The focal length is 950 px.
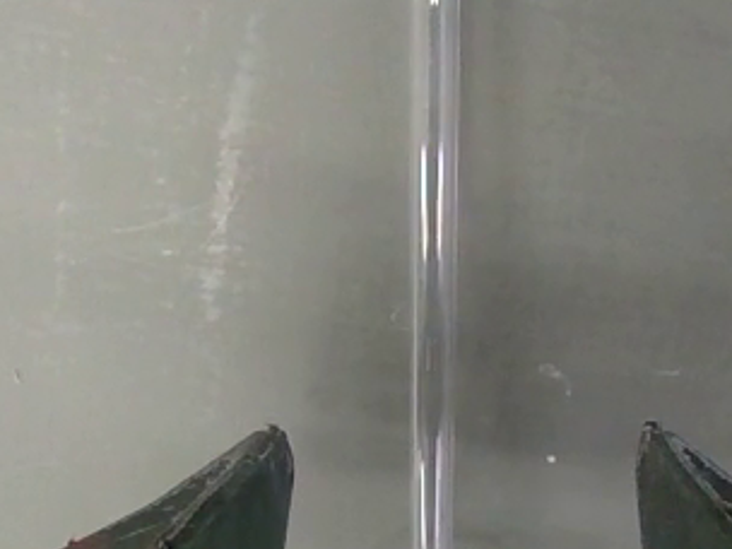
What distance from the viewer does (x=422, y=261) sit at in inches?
6.03

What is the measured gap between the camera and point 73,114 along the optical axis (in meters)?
0.151

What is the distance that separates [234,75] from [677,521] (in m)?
0.090

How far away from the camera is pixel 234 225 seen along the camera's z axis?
0.507 ft

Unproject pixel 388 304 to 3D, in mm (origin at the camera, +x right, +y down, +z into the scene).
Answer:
(4, 5, 157)

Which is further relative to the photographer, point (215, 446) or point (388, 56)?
point (215, 446)

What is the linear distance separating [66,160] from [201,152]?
2.1cm

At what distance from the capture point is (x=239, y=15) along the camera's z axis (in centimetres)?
14.2

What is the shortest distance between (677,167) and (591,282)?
0.023 m

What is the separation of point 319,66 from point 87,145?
3.8cm

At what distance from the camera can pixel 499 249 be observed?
151 mm

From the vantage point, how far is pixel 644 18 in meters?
0.136

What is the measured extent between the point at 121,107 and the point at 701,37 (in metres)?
0.087

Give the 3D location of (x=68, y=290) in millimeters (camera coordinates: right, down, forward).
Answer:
(-48, 3, 162)

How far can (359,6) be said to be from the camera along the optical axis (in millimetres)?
140

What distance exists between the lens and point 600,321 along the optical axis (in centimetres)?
15.4

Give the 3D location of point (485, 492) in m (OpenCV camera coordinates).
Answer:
(0.022, 0.040, 0.168)

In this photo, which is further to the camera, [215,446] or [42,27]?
[215,446]

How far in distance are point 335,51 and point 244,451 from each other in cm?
6.0

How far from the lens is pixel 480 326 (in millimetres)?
156
